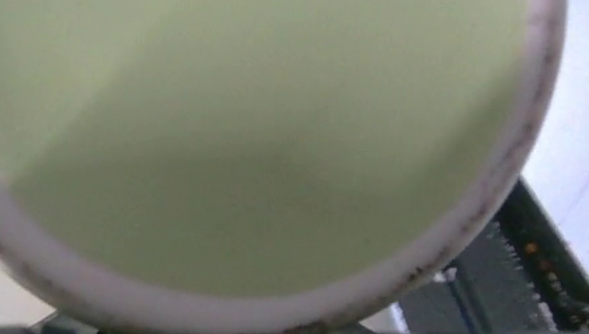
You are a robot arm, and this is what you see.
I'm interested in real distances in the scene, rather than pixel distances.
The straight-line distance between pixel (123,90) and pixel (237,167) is 16 mm.
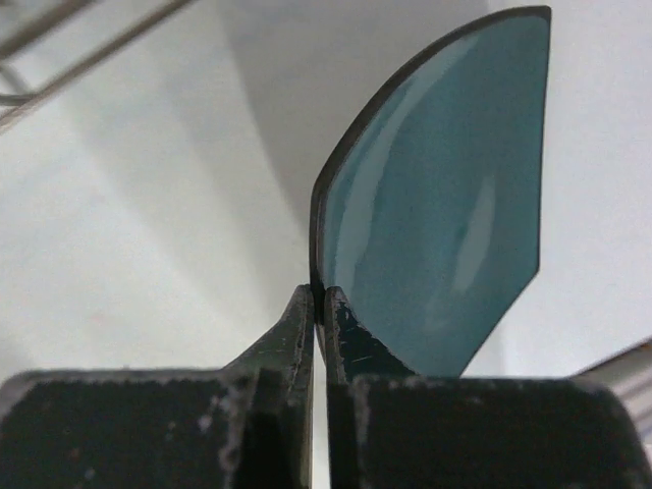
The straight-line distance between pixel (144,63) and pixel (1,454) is 211 mm.
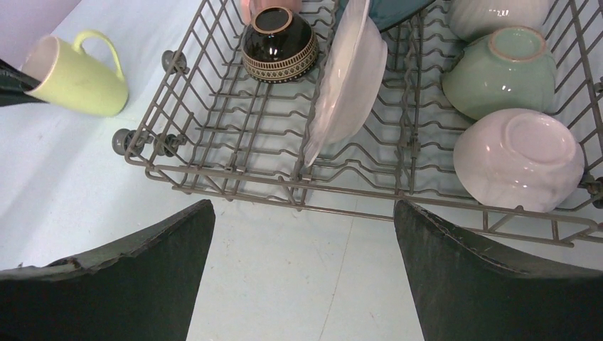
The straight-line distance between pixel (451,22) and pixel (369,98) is 243 mm.
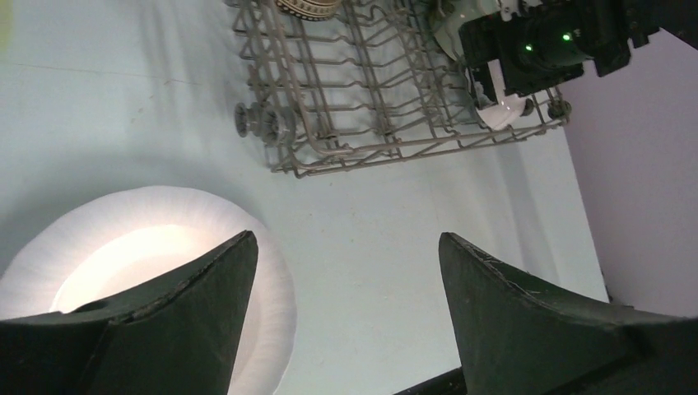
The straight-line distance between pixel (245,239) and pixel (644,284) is 845 mm.
